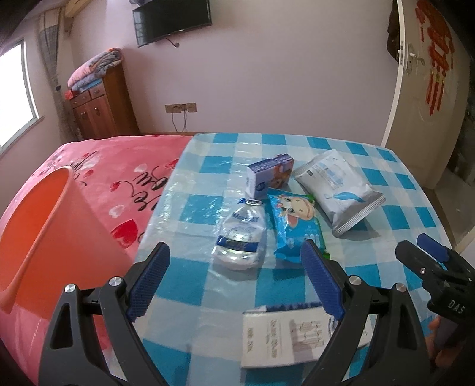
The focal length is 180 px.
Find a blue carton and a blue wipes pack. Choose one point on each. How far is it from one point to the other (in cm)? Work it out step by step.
Blue carton: pixel (269, 175), depth ≈ 24.8 cm
Blue wipes pack: pixel (297, 226), depth ≈ 20.3 cm
Difference in the image plane ≈ 6.8 cm
Depth difference = 24.8 - 20.3 = 4.5 cm
Distance = √(difference in the image plane² + depth difference²) = √(6.8² + 4.5²) = 8.2 cm
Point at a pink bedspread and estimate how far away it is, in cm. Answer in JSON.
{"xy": [98, 166], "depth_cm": 58.8}
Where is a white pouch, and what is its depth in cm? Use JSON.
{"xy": [338, 193], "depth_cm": 23.0}
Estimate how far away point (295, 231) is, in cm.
19.8
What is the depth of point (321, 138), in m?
0.414
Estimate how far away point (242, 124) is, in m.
1.469
